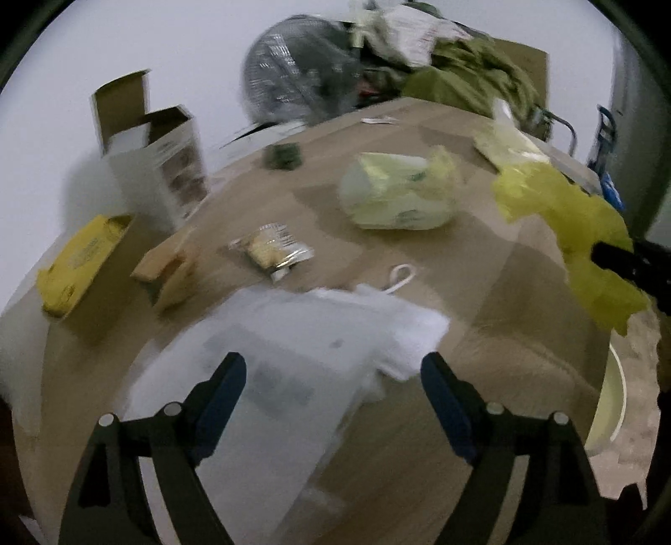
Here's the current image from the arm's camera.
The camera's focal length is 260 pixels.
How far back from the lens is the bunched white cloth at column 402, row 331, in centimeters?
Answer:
16.4 centimeters
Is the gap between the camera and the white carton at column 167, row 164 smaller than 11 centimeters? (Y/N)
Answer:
N
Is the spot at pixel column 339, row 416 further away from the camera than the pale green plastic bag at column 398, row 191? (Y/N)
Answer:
N
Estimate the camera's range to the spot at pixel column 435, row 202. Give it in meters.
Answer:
0.212 meters
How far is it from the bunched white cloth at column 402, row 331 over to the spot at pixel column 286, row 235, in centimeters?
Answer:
12.4 centimeters
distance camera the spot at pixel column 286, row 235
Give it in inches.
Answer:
8.5 inches
